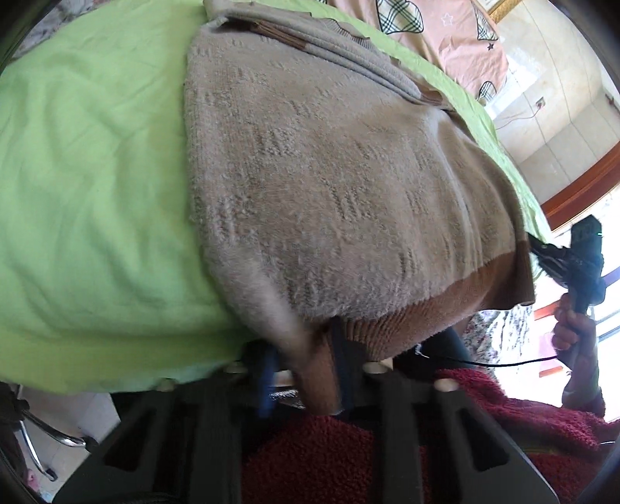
In camera coordinates, pixel [366, 359] has a depth of 0.081m.
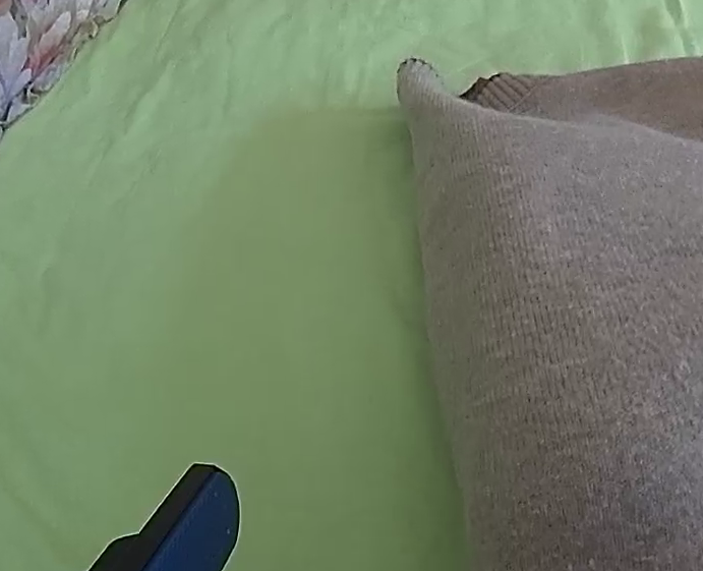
In camera coordinates, pixel [197, 76] has a depth of 0.419m.
